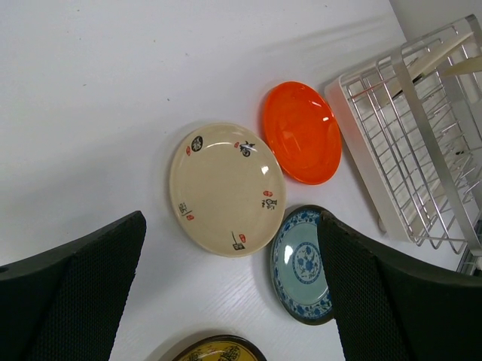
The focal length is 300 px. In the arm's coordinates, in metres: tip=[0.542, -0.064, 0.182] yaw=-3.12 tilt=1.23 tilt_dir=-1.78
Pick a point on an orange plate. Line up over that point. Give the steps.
Orange plate: at (302, 131)
Spot straight below the gripper: (142, 239)
Gap right in the image ≈ 0.209 m
Gap up in the image ≈ 0.165 m
Image right, in the arm's axes = (cos(yaw), sin(yaw)) = (cos(-3.12), sin(-3.12)) = (-1.000, -0.022)
Image up, in the arm's axes = (-sin(yaw), cos(yaw)) = (0.022, -1.000)
Move = gap right * image right + gap up * image up = 0.209 * (-1.000, -0.022) + 0.165 * (0.022, -1.000) = (-0.205, -0.170) m
Goal = tip + move = (0.542, -0.064) + (-0.205, -0.170) = (0.337, -0.234) m
Distance to move = sqrt((-0.205)^2 + (-0.170)^2) = 0.266 m
Lined up before the move (within 0.02 m)? 0.266 >= 0.02, so no
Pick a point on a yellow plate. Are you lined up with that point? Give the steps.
Yellow plate: at (223, 347)
Spot straight below the gripper: (142, 239)
Gap right in the image ≈ 0.090 m
Gap up in the image ≈ -0.102 m
Image right, in the arm's axes = (cos(yaw), sin(yaw)) = (cos(-3.12), sin(-3.12)) = (-1.000, -0.022)
Image up, in the arm's axes = (-sin(yaw), cos(yaw)) = (0.022, -1.000)
Move = gap right * image right + gap up * image up = 0.090 * (-1.000, -0.022) + (-0.102) * (0.022, -1.000) = (-0.092, 0.100) m
Goal = tip + move = (0.542, -0.064) + (-0.092, 0.100) = (0.450, 0.036) m
Distance to move = sqrt((-0.092)^2 + 0.100^2) = 0.136 m
Lined up (within 0.02 m)? 0.136 >= 0.02, so no
